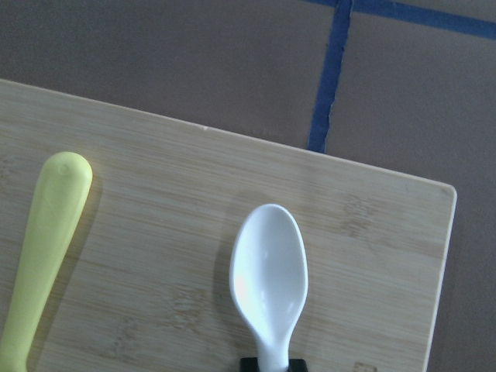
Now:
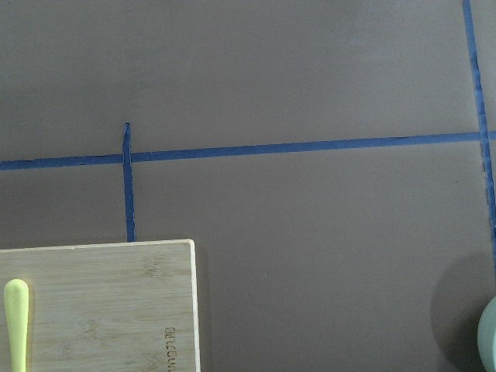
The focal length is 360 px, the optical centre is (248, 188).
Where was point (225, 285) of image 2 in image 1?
[489, 309]
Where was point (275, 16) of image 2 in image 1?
out of view
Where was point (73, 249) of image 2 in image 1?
[204, 131]
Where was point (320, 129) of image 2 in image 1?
out of view
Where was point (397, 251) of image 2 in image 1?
out of view
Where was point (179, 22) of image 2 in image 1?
out of view
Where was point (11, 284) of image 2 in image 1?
[61, 160]
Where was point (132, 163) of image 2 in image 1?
[353, 13]
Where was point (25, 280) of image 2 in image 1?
[91, 166]
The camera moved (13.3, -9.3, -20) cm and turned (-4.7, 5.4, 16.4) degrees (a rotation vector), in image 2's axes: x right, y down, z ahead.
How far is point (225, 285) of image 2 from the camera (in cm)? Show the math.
In image 1: (489, 309)
Lens distortion: small
Corrected for the turn = (489, 309) rotated by (4.7, -5.4, -16.4) degrees = (458, 209)
Shift in x = 458 - 225 = 233 px
Pixels from centre = 458 - 248 = 210 px
Depth = (focal length · move right - pixels from centre · move ahead) / shift = (360 · 13.3 - 210 · (-20)) / 233 = (4788 - (-4200)) / 233 = 8988 / 233 = 38.6 cm
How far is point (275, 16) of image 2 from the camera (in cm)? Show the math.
In image 1: out of view, so can't triangulate
Depth by eye ≈ 40.9 cm
